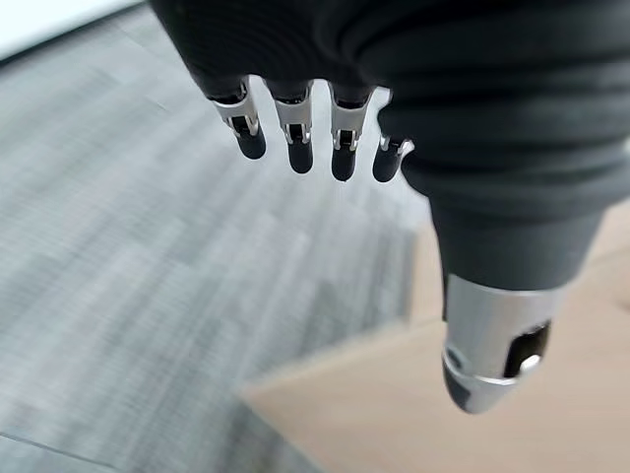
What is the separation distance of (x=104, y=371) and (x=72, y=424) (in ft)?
0.263

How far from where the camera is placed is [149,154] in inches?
28.47

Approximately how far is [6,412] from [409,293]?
2.959ft

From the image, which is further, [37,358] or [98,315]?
[98,315]

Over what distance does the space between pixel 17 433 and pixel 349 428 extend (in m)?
0.464

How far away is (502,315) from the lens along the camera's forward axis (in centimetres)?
7.4

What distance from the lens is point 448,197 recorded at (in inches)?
2.60

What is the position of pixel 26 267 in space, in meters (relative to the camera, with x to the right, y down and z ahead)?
(-0.491, 0.022, 0.507)

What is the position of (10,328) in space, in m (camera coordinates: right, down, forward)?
(-0.475, 0.113, 0.463)

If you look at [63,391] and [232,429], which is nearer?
[63,391]

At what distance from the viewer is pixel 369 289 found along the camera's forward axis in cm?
88.5

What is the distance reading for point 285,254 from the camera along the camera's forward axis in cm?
79.1

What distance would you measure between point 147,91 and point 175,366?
27.67 inches

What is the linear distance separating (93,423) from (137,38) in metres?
0.970

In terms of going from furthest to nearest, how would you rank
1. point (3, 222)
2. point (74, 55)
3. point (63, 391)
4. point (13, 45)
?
point (74, 55), point (13, 45), point (3, 222), point (63, 391)

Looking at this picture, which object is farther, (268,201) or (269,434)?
(268,201)

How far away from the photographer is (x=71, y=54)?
73.1 cm

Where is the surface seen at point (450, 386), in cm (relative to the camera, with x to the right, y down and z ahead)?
(3.9, 4.0, 9.2)

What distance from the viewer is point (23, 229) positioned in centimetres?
52.9

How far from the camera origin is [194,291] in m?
0.630

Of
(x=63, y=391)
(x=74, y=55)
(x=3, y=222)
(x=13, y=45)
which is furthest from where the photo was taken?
(x=74, y=55)

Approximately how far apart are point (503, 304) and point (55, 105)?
91.2 centimetres

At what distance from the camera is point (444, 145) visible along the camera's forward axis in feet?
0.200
